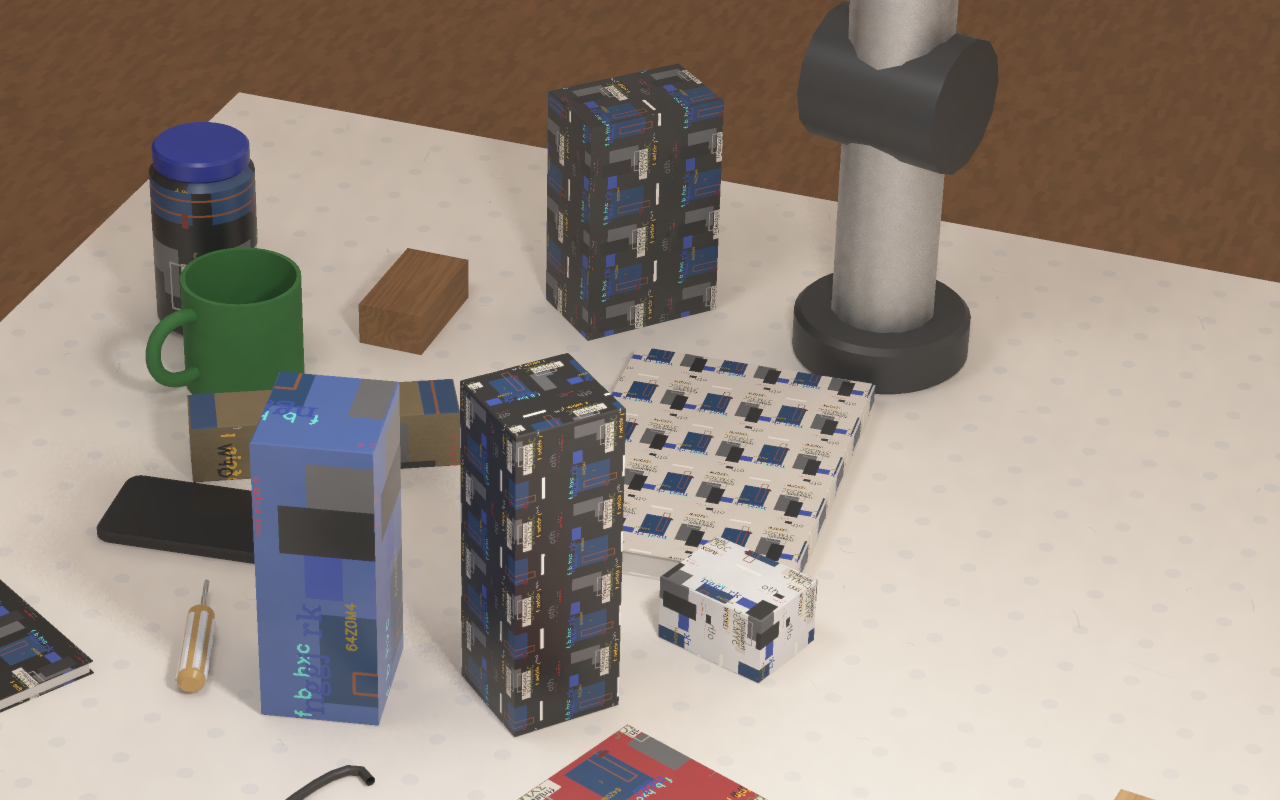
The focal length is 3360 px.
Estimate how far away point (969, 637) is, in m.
1.997
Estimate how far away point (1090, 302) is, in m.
2.344
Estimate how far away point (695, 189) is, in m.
2.263
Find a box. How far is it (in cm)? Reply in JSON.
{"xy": [328, 547], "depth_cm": 184.8}
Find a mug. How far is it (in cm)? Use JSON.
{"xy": [234, 323], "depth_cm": 216.3}
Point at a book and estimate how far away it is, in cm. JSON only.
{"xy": [731, 457], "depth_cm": 212.8}
